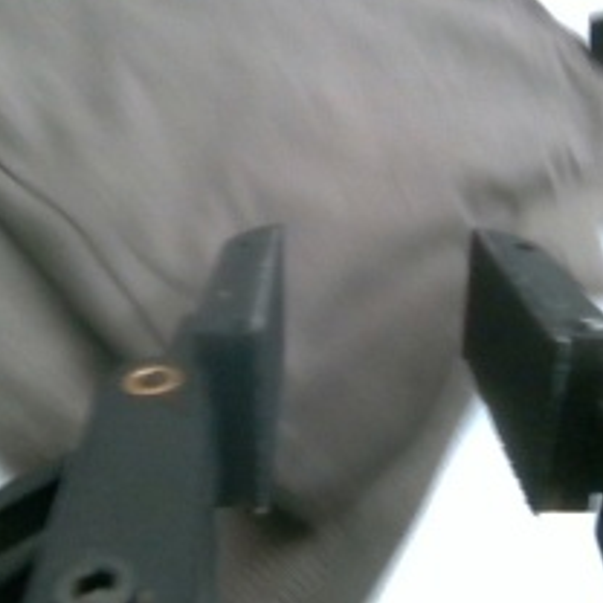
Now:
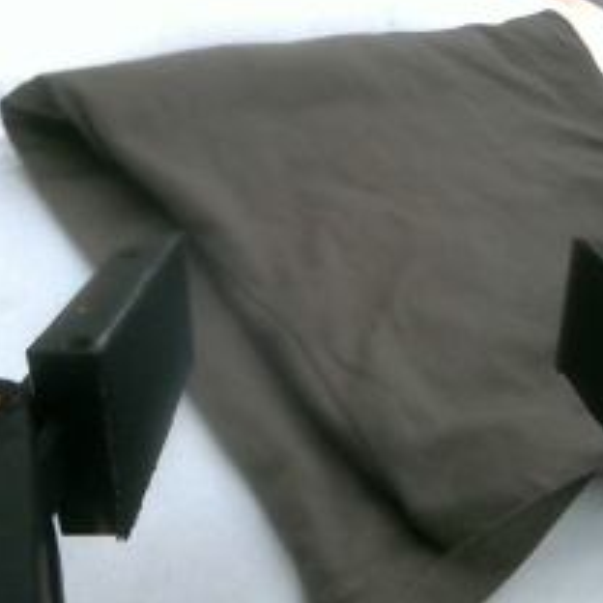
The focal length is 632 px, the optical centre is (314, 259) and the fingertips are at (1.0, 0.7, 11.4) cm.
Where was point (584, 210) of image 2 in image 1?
[445, 60]
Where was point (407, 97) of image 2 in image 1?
out of view
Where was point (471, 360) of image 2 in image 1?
[333, 253]
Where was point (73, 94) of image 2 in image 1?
out of view
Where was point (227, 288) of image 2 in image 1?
out of view
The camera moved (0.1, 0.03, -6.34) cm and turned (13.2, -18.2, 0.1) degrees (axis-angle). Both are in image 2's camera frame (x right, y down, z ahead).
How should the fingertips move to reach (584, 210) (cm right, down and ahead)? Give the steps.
Match in image 1: (445, 60)
Lens distortion: small
Without the rotation = (445, 60) rotated by (-13.2, 18.2, -0.1) degrees = (665, 198)
Parallax in x = 665 − 584 = 81 px
Pixels from centre = 665 − 314 = 351 px
Depth = (focal length × move right − pixels from centre × move ahead) / parallax = (632 × 0.1 − 351 × (-6.34)) / 81 = (63.2 − (-2225.34)) / 81 = 2288.54 / 81 = 28.3 cm
Right of the camera = (x − centre x) × depth / focal length = (584 − 314) × 28.3 / 632 = 12.1 cm
Down from the camera = (y − centre y) × depth / focal length = (210 − 259) × 28.3 / 632 = -2.2 cm
Offset = (right, down, depth) − fingertips = (12.1, -2.2, 28.3) − (1.0, 0.7, 11.4) = (11.1, -2.9, 16.9) cm
Between the fingers? no
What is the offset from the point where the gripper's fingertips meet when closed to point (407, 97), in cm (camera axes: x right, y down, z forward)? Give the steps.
Match in image 1: out of view, so can't triangulate
Estimated depth ≈ 28.9 cm
Right of the camera = (x − centre x) × depth / focal length = (407 − 314) × 28.9 / 632 = 4.3 cm
Down from the camera = (y − centre y) × depth / focal length = (97 − 259) × 28.9 / 632 = -7.4 cm
Offset = (right, down, depth) − fingertips = (4.3, -7.4, 28.9) − (1.0, 0.7, 11.4) = (3.3, -8.1, 17.5) cm
Between the fingers? no
